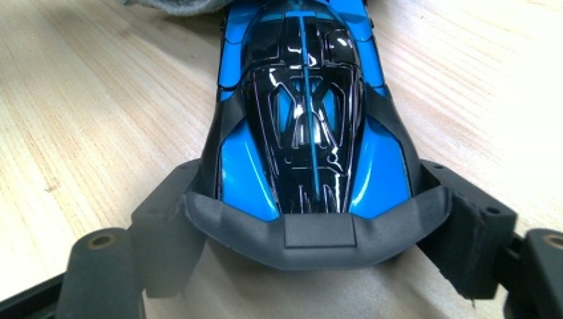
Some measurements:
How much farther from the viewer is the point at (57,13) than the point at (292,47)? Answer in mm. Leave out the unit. 84
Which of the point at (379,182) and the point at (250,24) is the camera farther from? point at (250,24)
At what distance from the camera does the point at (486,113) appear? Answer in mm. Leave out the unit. 127
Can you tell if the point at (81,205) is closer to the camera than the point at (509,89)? Yes.
